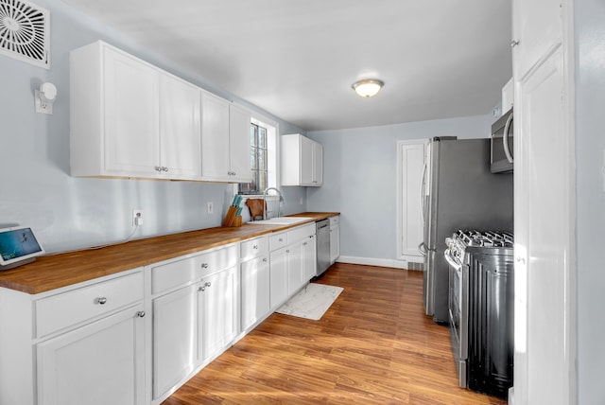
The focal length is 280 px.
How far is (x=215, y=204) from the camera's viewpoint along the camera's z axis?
2.90m

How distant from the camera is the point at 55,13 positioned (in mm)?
1644

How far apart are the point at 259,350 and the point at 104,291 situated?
1340 mm

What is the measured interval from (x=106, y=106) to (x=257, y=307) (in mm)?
1885

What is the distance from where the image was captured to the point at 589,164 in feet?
2.48

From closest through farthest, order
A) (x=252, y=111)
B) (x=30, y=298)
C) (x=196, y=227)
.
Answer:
(x=30, y=298), (x=196, y=227), (x=252, y=111)

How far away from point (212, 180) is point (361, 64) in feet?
5.42

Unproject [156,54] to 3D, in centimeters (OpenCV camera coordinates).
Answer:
(-118, -119, 230)

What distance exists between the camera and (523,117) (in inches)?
52.8

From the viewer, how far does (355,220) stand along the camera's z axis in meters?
4.97

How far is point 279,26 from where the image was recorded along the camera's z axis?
1945 mm

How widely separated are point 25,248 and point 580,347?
2192mm

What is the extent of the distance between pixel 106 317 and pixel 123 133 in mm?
1033

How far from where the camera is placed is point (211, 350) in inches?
79.0

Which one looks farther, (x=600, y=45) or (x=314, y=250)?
(x=314, y=250)

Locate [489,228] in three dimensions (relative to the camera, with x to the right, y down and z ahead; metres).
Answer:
(1.63, 0.23, 2.48)

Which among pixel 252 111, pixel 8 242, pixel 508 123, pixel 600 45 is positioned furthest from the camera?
pixel 252 111

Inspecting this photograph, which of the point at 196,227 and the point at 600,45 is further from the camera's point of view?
the point at 196,227

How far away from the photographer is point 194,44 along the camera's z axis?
7.05 ft

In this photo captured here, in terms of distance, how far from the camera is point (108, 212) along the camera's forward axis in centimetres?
189

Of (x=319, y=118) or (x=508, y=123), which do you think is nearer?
(x=508, y=123)

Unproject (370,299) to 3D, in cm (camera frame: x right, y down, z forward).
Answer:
(79, 114, 334)

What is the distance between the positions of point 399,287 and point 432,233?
1.35 metres
